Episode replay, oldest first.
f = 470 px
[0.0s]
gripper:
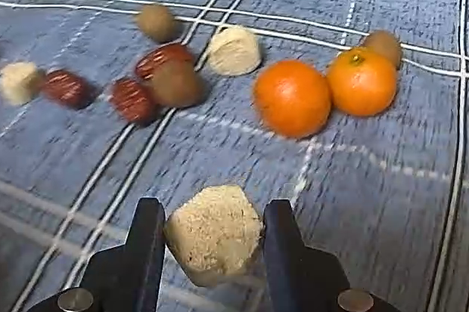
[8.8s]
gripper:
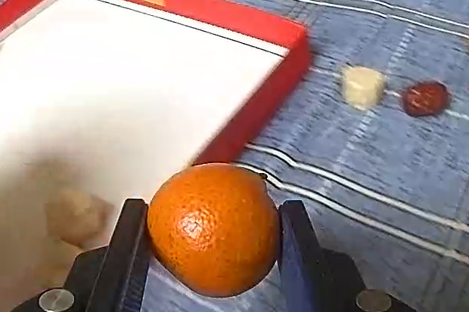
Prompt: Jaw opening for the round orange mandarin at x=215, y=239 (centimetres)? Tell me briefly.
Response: Edge to edge, the round orange mandarin at x=215, y=239 spans 3.0 cm.

